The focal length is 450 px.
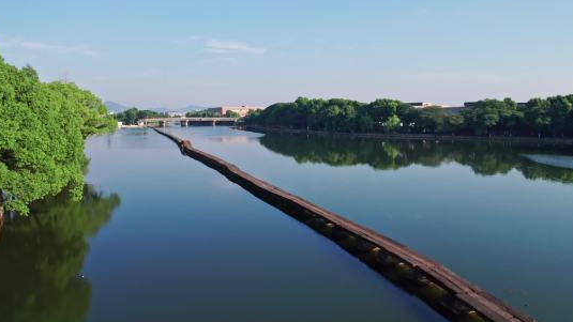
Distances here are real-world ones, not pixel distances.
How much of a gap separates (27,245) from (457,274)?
19.4 meters

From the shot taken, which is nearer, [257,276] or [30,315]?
[30,315]

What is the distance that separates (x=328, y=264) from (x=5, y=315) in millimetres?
12119

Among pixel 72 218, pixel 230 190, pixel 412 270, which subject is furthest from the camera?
pixel 230 190

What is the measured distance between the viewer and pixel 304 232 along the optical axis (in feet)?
80.6

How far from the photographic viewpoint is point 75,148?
87.9ft

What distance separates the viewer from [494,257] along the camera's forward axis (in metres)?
19.7

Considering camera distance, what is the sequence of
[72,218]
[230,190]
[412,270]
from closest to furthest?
[412,270], [72,218], [230,190]

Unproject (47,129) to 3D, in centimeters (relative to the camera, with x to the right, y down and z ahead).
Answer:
(-1284, -167, 2352)

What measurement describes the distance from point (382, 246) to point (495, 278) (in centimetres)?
436

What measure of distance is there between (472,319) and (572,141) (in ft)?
268

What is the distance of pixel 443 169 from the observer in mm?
49899

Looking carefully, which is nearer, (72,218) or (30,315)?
(30,315)

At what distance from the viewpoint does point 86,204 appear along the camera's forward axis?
30.3 metres

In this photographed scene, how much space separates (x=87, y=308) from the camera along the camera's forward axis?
1460cm

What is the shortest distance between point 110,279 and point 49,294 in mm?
2195

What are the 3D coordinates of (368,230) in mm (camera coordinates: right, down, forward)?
(4029, 3419, 21933)

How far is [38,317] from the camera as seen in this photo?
45.8ft

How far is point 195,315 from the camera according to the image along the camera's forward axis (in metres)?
14.1

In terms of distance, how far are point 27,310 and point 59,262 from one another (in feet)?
15.6

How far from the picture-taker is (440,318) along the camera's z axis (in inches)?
563

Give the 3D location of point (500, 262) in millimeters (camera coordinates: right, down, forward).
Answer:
(9017, 4298, 19054)

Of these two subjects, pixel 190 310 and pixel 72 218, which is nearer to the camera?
pixel 190 310
